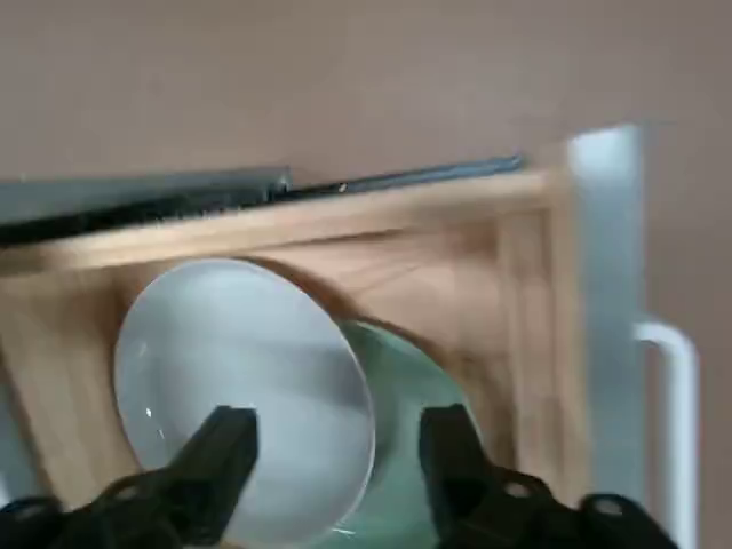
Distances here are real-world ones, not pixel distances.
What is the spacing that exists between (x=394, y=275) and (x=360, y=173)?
0.613 feet

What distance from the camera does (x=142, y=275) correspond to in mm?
302

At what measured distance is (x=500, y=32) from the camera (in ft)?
1.25

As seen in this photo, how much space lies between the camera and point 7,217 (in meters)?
0.18

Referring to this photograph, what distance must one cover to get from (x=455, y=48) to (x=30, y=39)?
0.45 metres

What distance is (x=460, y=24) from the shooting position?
0.38m

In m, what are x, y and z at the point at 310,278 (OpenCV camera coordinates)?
(-0.039, 0.000, 0.293)

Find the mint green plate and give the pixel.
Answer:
[400,459]

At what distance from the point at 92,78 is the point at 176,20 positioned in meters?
0.12

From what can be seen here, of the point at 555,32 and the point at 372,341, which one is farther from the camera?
the point at 555,32

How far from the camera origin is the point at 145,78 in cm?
45.6

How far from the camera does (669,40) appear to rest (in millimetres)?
356

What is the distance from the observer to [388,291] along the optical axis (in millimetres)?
285

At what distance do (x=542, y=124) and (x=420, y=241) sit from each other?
207 millimetres

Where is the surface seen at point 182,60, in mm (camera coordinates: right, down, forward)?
(-189, -222, 443)

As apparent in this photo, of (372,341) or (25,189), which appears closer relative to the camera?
(25,189)

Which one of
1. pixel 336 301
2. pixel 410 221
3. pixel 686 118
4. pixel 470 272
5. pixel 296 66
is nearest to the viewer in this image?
pixel 410 221

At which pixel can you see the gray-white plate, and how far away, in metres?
(235, 390), 0.304 metres

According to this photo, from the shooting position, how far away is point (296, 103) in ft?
1.41
